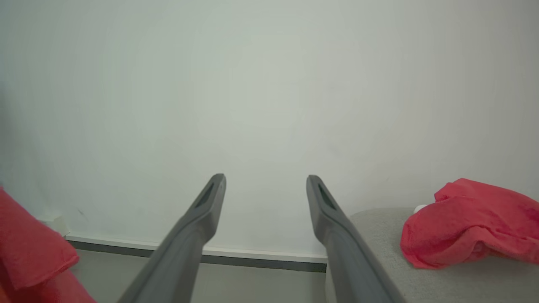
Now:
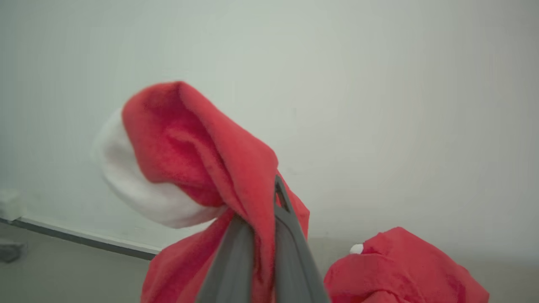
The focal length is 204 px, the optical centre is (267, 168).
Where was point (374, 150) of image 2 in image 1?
[393, 111]
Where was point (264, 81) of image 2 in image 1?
[281, 58]
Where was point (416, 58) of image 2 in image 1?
[423, 17]
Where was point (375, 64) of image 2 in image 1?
[385, 27]
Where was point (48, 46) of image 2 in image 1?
[61, 53]
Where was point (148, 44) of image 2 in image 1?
[164, 37]
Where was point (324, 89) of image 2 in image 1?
[339, 58]
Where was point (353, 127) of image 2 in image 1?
[371, 91]
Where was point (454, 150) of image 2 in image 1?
[468, 100]
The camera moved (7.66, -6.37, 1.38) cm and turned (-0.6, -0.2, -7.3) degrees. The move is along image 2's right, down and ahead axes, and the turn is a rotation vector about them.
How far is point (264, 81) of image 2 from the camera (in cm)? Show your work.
Match in image 1: (281, 58)
Lens distortion: small
Corrected for the turn = (281, 58) rotated by (0.6, 0.2, 7.3) degrees = (296, 58)
Disparity in x = 296 - 264 = 32 px
Pixels from centre = 296 - 267 = 29 px
Depth = (focal length * move right - pixels from centre * move ahead) / disparity = (204 * 7.66 - 29 * 1.38) / 32 = (1562.64 - 40.02) / 32 = 1522.62 / 32 = 47.6 cm
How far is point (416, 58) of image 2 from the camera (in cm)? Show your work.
Match in image 1: (423, 17)
Lens distortion: too large to triangulate
Depth ~ 40.4 cm
